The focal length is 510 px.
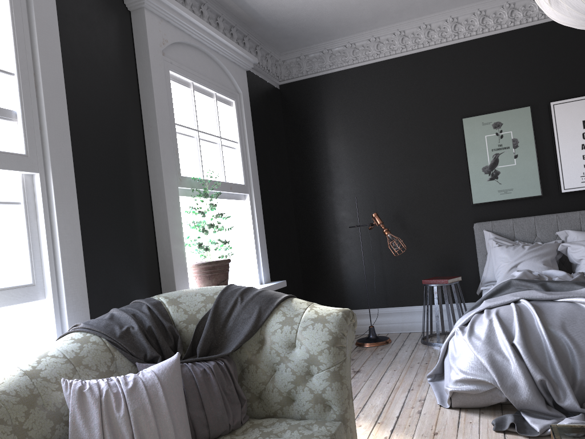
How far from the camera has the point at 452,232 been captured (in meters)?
6.31

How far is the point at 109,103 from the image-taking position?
12.1 ft

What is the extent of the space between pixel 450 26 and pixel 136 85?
4.06 meters

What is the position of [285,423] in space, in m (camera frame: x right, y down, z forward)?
(-0.03, 0.96, 2.51)

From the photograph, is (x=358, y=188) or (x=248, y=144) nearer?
(x=248, y=144)

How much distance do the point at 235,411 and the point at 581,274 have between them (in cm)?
349

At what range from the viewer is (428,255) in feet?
21.1

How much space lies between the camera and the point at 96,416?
2030 millimetres

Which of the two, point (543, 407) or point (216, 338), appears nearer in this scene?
point (216, 338)

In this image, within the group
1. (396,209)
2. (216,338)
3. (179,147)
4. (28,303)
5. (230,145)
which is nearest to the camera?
(216,338)

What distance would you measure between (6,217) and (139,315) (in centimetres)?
91

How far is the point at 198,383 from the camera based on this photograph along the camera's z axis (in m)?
2.47

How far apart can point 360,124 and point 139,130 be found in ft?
11.4

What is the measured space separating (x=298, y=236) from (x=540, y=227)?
3.02 meters

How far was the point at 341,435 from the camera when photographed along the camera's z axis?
248 centimetres

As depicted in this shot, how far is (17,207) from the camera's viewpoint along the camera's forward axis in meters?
2.82

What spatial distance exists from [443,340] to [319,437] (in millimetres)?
3852

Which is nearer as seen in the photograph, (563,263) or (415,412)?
(415,412)

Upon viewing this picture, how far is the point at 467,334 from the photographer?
376cm

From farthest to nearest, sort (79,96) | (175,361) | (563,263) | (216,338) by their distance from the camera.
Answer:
1. (563,263)
2. (79,96)
3. (216,338)
4. (175,361)

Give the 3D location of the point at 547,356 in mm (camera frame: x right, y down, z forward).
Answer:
(1701, 851, 3385)

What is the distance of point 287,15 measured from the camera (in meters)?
5.80

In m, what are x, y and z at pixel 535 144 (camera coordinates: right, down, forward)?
(2.84, -0.99, 5.91)
